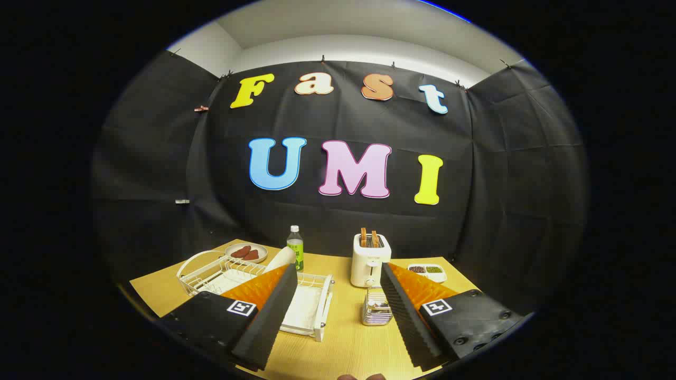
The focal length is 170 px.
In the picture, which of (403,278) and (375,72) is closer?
(403,278)

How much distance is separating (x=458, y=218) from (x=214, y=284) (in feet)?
4.039

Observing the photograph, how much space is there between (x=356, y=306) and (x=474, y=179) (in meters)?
1.024

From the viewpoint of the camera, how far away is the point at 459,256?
0.880 m

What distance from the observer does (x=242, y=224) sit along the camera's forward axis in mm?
865

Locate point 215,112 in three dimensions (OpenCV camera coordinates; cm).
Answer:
(-86.7, -66.1, 78.9)

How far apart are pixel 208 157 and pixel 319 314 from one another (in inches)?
43.65

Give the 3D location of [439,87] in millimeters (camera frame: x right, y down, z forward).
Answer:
(670, -873, 817)

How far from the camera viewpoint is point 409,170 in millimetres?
845

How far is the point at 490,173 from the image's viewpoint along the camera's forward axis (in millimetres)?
746

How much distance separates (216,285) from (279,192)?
587 millimetres

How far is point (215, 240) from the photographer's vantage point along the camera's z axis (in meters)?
0.861

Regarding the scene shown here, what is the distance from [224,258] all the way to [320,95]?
1.004 meters

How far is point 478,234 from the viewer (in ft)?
2.574

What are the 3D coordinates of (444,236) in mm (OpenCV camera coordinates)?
(600, 263, 872)

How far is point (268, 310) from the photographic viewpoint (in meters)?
0.067

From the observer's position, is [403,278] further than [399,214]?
No

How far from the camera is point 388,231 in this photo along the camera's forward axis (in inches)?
33.64

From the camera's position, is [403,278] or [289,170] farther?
[289,170]

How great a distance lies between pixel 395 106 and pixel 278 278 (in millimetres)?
1033

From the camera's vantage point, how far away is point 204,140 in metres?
0.793
